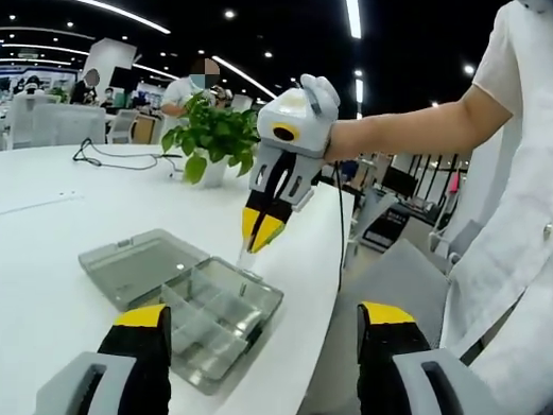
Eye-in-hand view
Q: Which of the bare forearm at (x=400, y=131) and point (x=391, y=199) is the camera farther from?
A: Point (x=391, y=199)
Q: What is the distance between point (x=346, y=55) and the bare forearm at (x=400, y=131), measured point to point? A rough figure will do.
A: 400 centimetres
Q: distance from camera to point (x=78, y=201)? A rough figure will do.
A: 35 centimetres
Q: Point (x=289, y=358) or point (x=180, y=221): which one is farther away from the camera?
A: Point (x=180, y=221)
